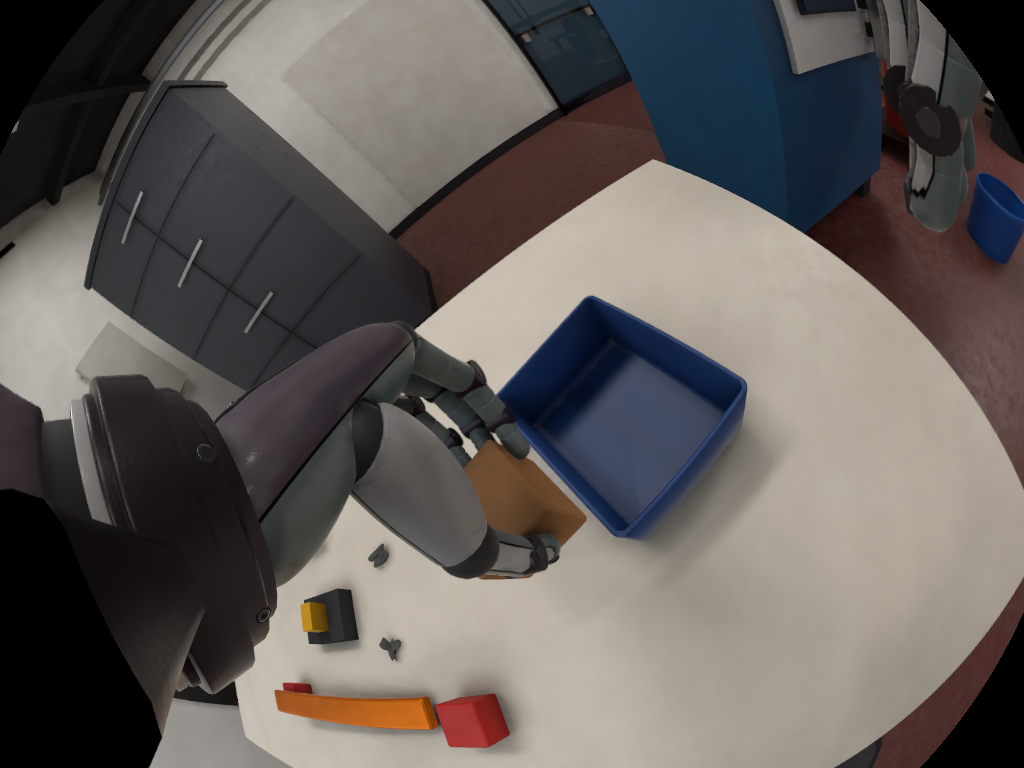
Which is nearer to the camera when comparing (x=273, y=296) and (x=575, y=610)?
(x=575, y=610)

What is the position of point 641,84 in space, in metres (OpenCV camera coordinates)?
(0.531, -1.228, 0.926)

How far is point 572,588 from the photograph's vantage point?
0.976 ft

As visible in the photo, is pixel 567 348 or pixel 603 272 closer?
pixel 567 348

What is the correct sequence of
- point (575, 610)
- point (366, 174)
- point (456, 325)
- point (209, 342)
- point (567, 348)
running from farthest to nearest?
1. point (366, 174)
2. point (209, 342)
3. point (456, 325)
4. point (567, 348)
5. point (575, 610)

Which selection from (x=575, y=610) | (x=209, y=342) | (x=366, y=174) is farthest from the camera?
(x=366, y=174)

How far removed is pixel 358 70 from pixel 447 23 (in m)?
1.006

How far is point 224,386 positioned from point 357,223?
2215 mm

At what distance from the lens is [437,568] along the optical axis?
1.290 feet

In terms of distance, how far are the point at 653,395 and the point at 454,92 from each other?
12.503 ft

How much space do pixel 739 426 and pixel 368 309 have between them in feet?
6.583

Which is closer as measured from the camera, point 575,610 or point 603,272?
point 575,610

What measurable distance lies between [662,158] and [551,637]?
2438mm

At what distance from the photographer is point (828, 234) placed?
90.6cm

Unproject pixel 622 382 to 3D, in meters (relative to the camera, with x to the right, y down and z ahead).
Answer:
(0.127, -0.002, 0.374)

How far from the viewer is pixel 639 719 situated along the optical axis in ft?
0.617

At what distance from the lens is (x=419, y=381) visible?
0.542 feet

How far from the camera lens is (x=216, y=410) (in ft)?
7.430

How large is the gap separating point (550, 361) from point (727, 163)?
1.217m

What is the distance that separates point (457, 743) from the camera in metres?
0.212

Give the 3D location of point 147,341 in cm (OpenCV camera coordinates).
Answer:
(-330.9, -38.6, 175.5)

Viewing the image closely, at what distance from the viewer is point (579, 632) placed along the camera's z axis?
269mm

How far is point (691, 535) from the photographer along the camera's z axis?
0.262 meters
